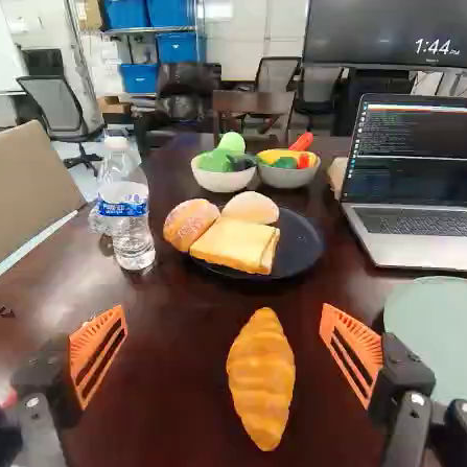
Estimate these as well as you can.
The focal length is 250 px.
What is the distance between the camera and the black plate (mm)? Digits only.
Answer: 424
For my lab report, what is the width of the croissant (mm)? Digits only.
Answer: 63
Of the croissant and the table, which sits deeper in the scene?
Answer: table
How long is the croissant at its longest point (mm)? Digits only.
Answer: 136
